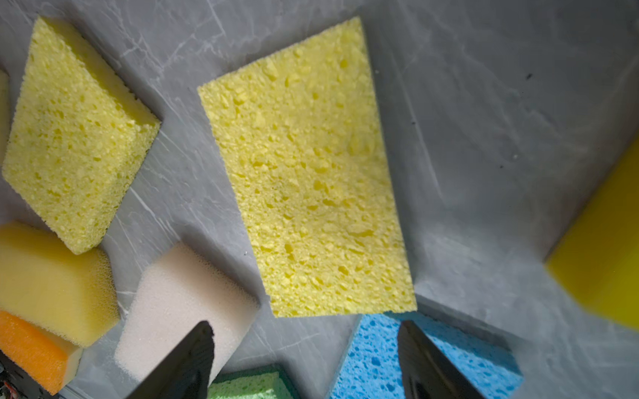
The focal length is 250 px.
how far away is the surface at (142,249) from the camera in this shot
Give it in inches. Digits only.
7.0
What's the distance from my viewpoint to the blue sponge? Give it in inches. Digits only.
5.8
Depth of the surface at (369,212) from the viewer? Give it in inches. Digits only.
4.5
